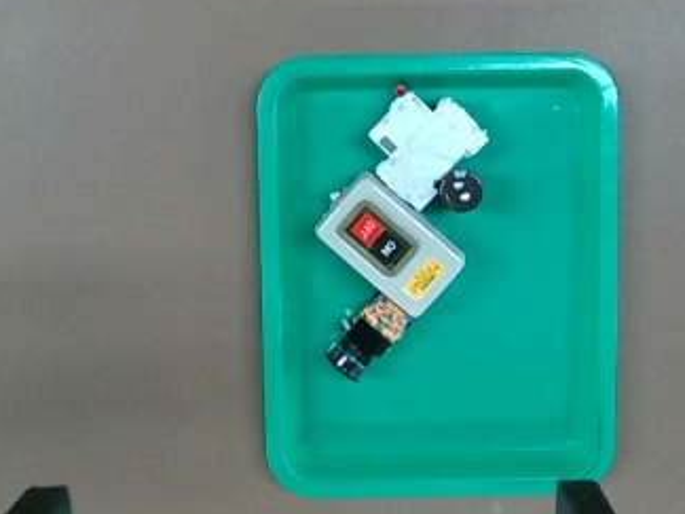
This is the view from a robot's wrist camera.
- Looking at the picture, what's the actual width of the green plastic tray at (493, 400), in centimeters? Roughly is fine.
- 26 cm
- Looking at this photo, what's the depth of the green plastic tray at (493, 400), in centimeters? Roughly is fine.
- 64 cm
